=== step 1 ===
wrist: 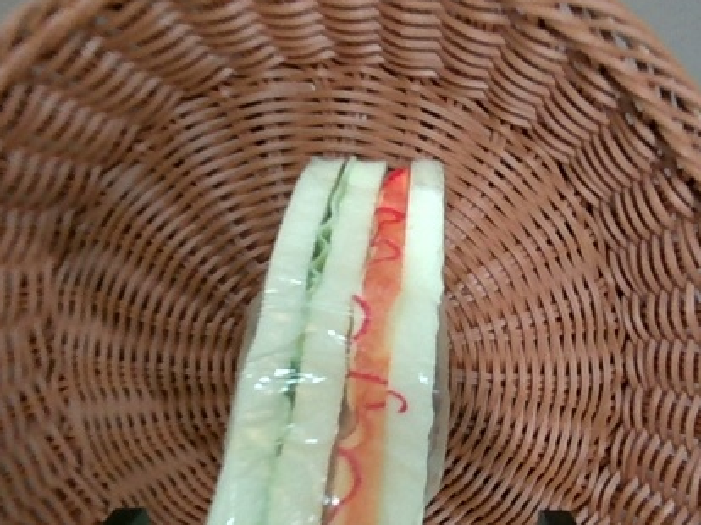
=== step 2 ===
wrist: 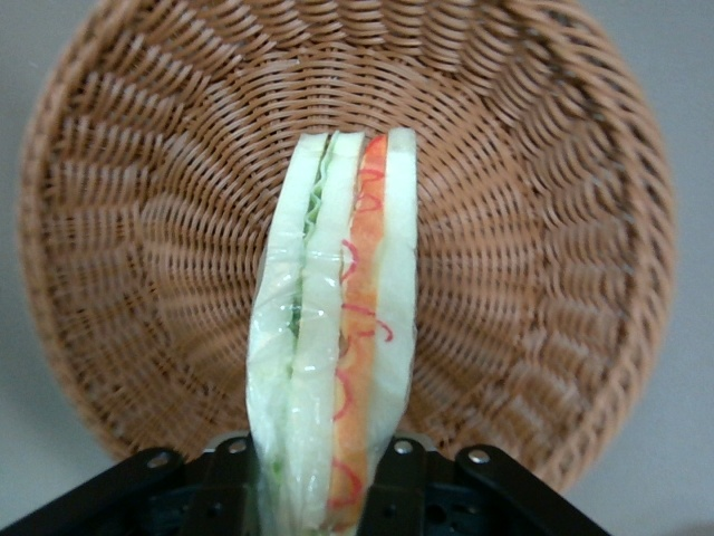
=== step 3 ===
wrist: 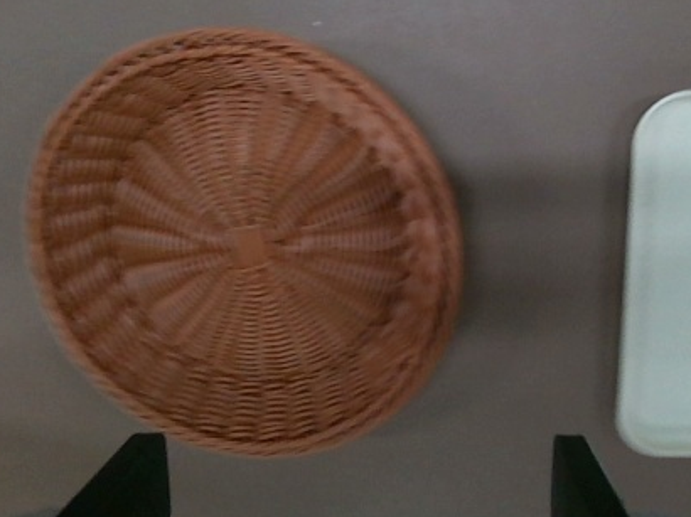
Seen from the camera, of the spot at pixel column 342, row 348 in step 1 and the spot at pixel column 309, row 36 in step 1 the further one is the spot at pixel column 309, row 36 in step 1.
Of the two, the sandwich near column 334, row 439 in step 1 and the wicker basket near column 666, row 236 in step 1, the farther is the wicker basket.
